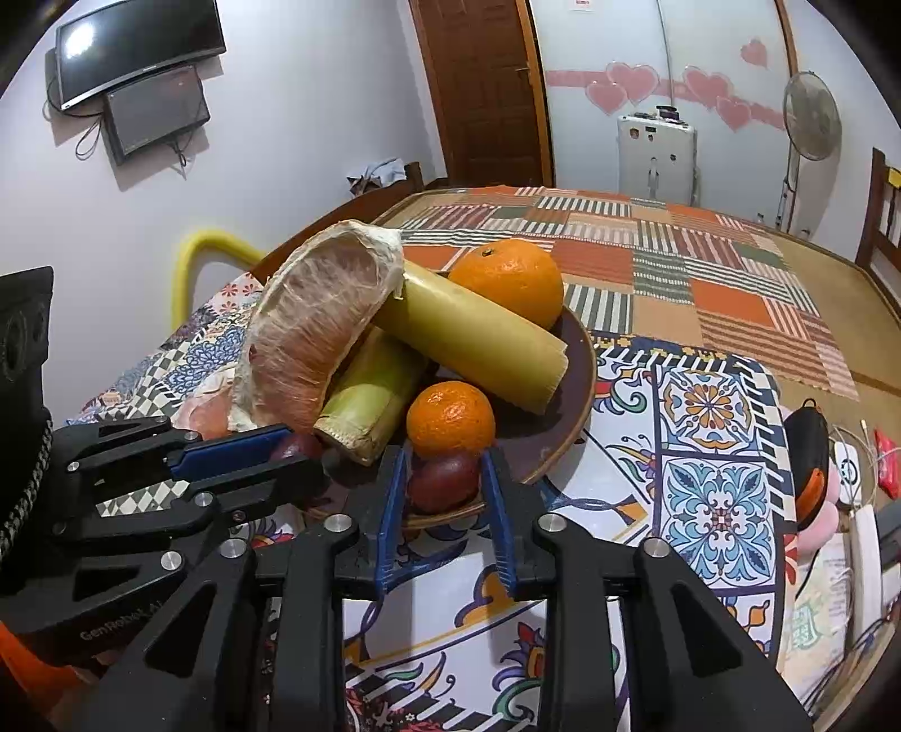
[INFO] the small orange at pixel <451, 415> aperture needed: 0.035 m
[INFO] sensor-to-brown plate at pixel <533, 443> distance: 0.138 m
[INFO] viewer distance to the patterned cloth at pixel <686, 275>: 0.555 m
